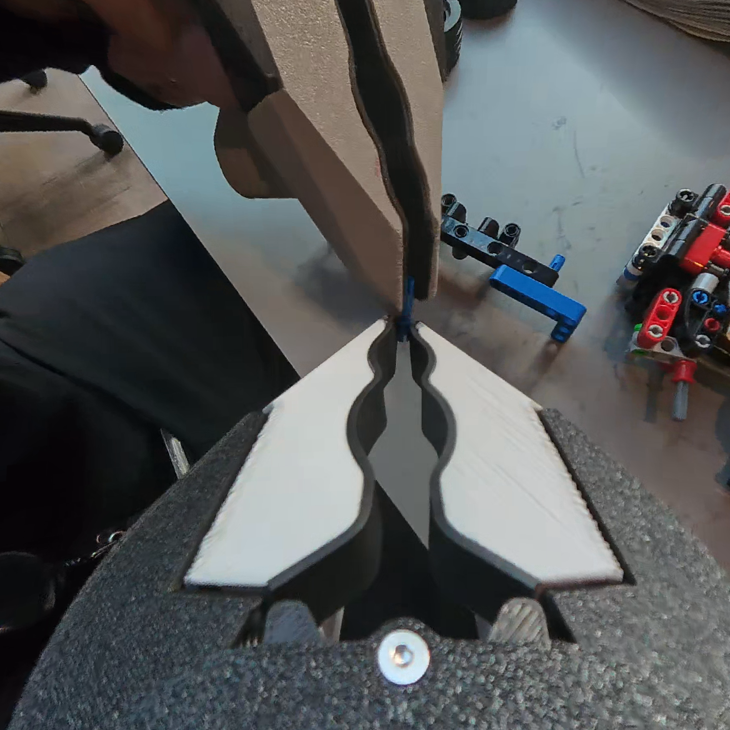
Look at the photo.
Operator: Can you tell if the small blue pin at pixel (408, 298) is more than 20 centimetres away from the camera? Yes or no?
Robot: no
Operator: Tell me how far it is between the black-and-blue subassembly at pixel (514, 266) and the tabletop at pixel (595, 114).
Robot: roughly 11.9 centimetres
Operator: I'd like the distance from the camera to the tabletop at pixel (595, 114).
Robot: roughly 22.4 centimetres
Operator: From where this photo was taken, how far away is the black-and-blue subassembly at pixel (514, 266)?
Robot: roughly 17.7 centimetres
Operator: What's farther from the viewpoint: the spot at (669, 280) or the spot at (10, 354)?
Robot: the spot at (10, 354)
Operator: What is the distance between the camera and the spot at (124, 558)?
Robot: roughly 6.9 centimetres
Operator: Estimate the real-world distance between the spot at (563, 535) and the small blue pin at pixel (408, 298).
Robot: roughly 8.9 centimetres
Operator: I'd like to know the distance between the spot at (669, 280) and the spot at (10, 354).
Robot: roughly 40.3 centimetres
